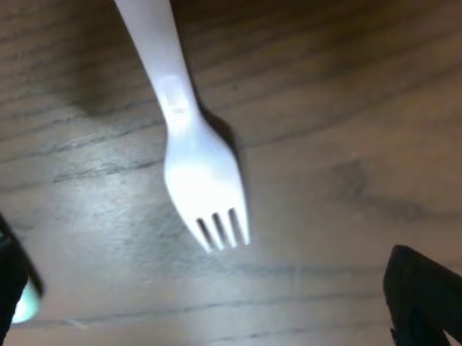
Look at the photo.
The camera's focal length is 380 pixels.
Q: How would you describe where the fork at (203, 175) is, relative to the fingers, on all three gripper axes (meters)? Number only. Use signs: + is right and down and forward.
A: +0.002, -0.003, +0.044
